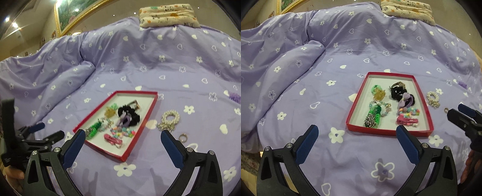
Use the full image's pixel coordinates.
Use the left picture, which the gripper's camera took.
Q: Give me the range from the camera to the point at [93, 180].
A. 135 mm B. 290 mm
A: A
Q: whats closer to the camera the red tray located at [150, 111] or the point at [119, 34]
A. the red tray located at [150, 111] B. the point at [119, 34]
A: A
Q: How much distance separates the camera from the point at [193, 73]?
A. 380 mm B. 186 mm C. 91 mm
A: A
